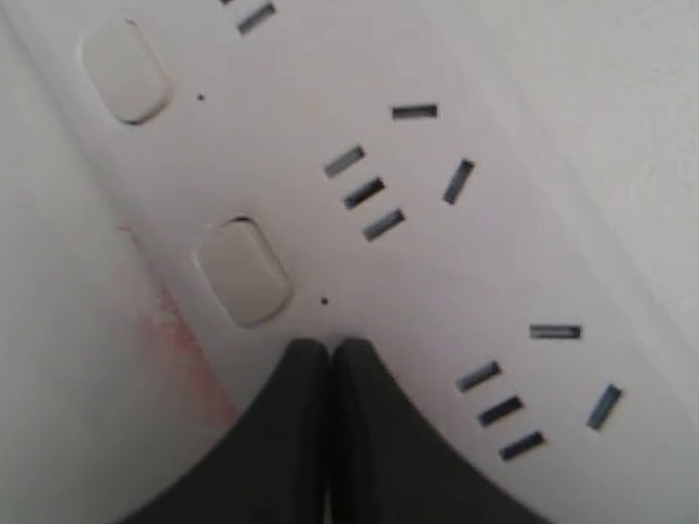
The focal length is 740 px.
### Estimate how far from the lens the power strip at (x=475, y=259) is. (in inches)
about 4.9 in

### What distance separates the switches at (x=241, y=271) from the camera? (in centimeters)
about 13.2 cm

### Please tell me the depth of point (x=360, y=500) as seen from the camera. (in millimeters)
about 74 mm

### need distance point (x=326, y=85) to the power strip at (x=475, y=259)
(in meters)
about 0.039 m

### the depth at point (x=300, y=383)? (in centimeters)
about 10.1 cm

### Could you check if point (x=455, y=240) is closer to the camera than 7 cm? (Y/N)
N

